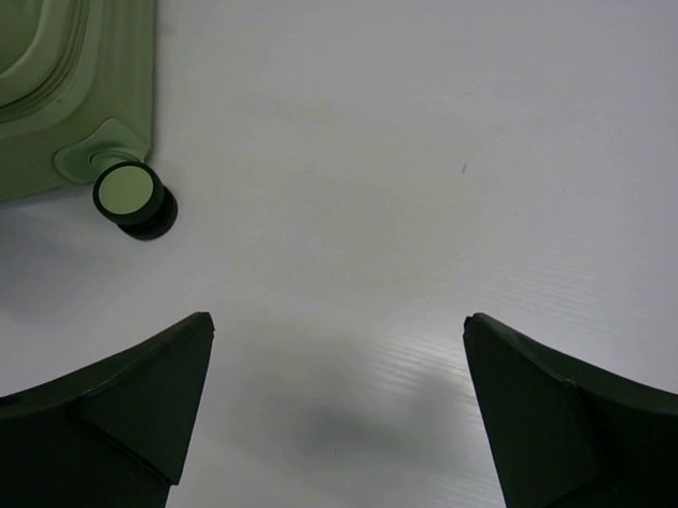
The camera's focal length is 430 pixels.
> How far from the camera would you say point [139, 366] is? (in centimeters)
It's about 10 centimeters away.
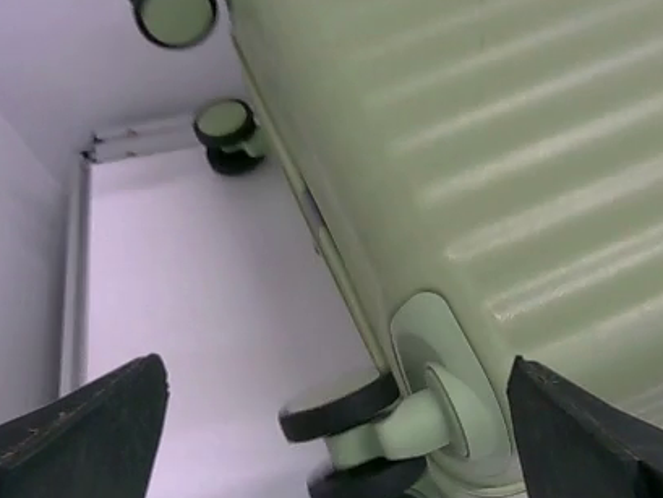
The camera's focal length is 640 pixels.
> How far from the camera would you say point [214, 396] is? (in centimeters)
It's about 50 centimeters away.
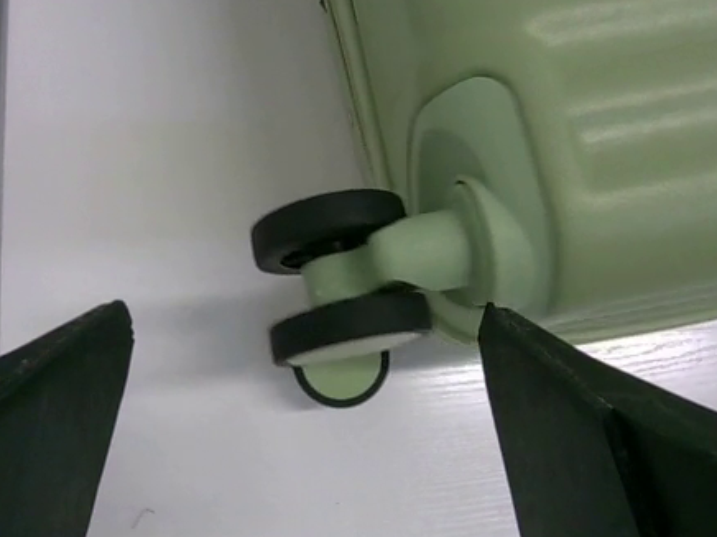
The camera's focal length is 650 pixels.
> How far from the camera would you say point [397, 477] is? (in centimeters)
It's about 40 centimeters away.
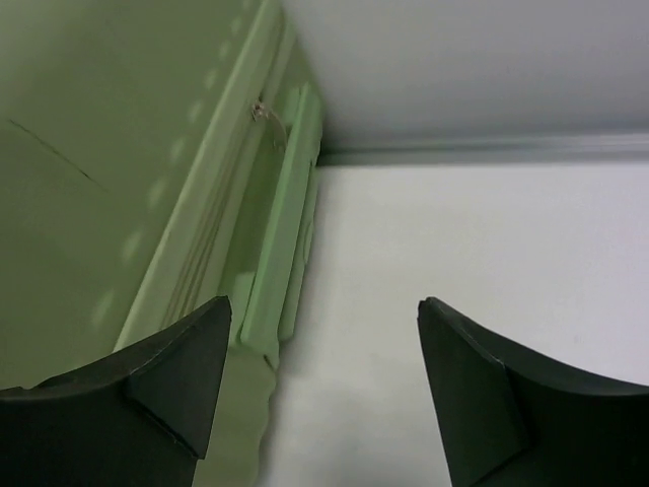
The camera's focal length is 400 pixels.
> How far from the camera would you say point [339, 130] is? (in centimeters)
It's about 45 centimeters away.
